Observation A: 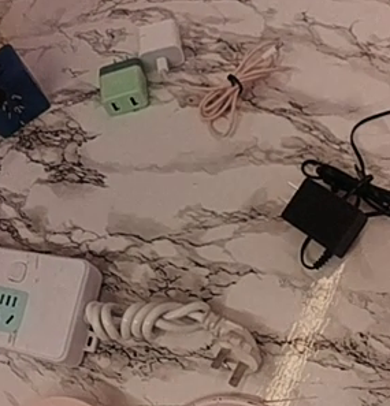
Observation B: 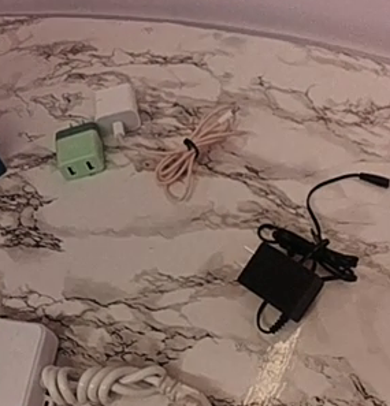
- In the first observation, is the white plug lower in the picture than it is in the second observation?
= no
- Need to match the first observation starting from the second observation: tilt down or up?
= down
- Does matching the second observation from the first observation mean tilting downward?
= no
